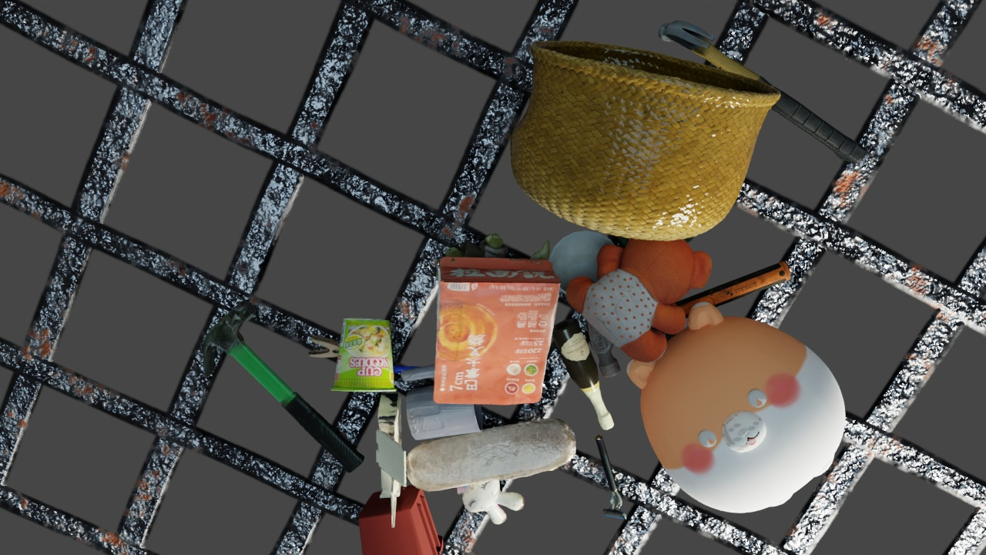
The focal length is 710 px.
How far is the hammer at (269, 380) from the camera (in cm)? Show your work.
Edge pixels: (232, 309), (348, 472)
True span parallel to the image plane ≈ 31.8 cm
Span in pixels = sqrt((348 - 232)^2 + (472 - 309)^2) = 200 px
Depth = focal length * true span / span in pixels = 710 * 31.8 / 200 = 112.9 cm
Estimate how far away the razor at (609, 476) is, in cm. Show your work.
Edge pixels: (597, 434), (615, 517)
True span parallel to the image plane ≈ 13.8 cm
Span in pixels = sqrt((615 - 597)^2 + (517 - 434)^2) = 85 px
Depth = focal length * true span / span in pixels = 710 * 13.8 / 85 = 115.3 cm
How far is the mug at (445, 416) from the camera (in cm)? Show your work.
Edge pixels: (405, 406), (481, 406)
True span parallel to the image plane ≈ 11.6 cm
Span in pixels = 481 - 405 = 76 px
Depth = focal length * true span / span in pixels = 710 * 11.6 / 76 = 108.4 cm
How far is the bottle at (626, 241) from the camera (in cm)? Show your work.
Edge pixels: (608, 237), (692, 240)
True span parallel to the image plane ≈ 12.4 cm
Span in pixels = sqrt((692 - 608)^2 + (240 - 237)^2) = 84 px
Depth = focal length * true span / span in pixels = 710 * 12.4 / 84 = 104.8 cm
